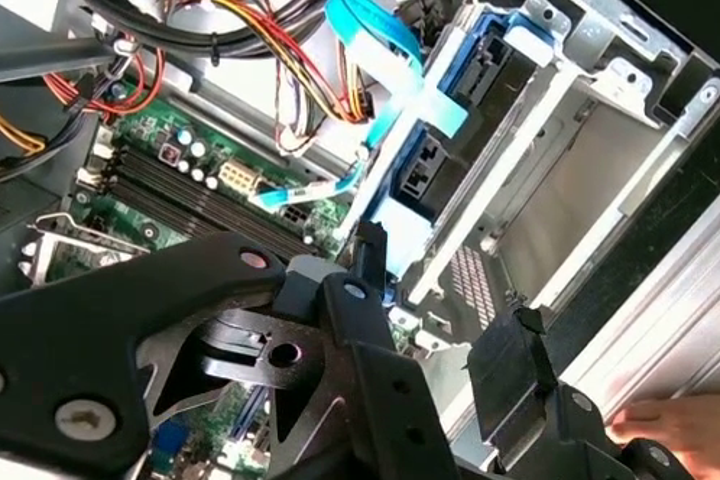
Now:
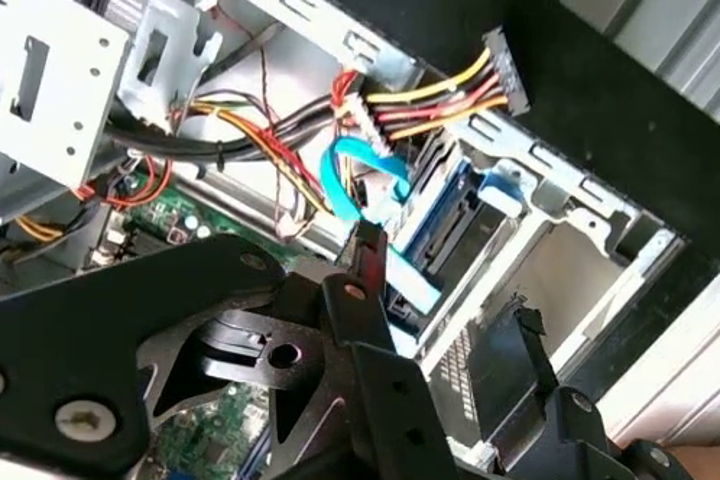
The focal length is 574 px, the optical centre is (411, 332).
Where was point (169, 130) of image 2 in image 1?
[159, 17]
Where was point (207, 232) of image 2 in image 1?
[202, 149]
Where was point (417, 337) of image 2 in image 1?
[432, 222]
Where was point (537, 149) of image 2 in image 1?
out of view
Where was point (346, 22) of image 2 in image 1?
out of view
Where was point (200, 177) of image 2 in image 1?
[193, 90]
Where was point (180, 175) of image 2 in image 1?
[171, 86]
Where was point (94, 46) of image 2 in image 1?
out of view
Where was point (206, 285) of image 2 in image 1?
on the gripper
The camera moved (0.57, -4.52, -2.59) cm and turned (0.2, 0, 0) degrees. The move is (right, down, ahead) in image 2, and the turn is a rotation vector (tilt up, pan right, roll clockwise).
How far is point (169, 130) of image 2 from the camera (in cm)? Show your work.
Match in image 1: (159, 17)
Lens distortion: small
Without the rotation = (159, 17) rotated by (-0.2, 0, 0) degrees = (159, 20)
Parallax in y = 20 − 130 = -110 px
Pixels from centre = 20 − 332 = -312 px
Depth = (focal length × move down − pixels from centre × move ahead) ÷ parallax = (574 × (-4.52) − (-312) × (-2.59)) ÷ (-110) = (-2594.48 − 808.08) ÷ (-110) = -3402.56 ÷ (-110) = 30.9 cm
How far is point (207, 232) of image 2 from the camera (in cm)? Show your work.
Match in image 1: (202, 149)
Lens distortion: small
Without the rotation = (202, 149) rotated by (-0.2, 0, 0) degrees = (202, 151)
Parallax in y = 151 − 232 = -81 px
Pixels from centre = 151 − 332 = -181 px
Depth = (focal length × move down − pixels from centre × move ahead) ÷ parallax = (574 × (-4.52) − (-181) × (-2.59)) ÷ (-81) = (-2594.48 − 468.79) ÷ (-81) = -3063.27 ÷ (-81) = 37.8 cm
